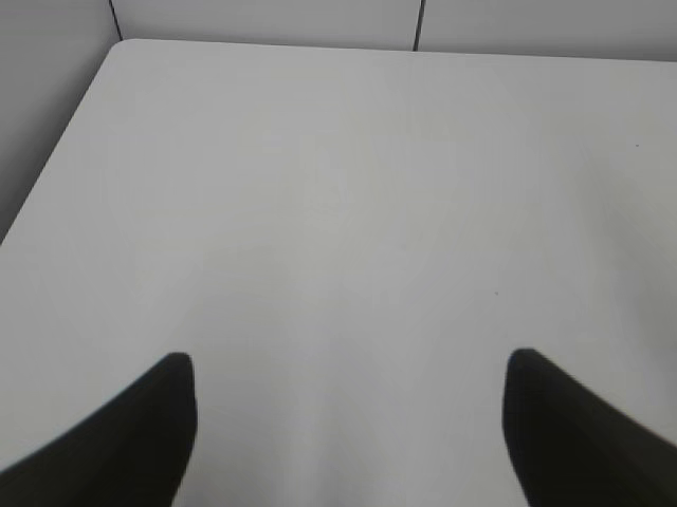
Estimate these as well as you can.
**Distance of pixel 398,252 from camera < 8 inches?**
No.

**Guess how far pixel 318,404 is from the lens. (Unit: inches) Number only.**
13.4

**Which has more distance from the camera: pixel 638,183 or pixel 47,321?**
pixel 638,183

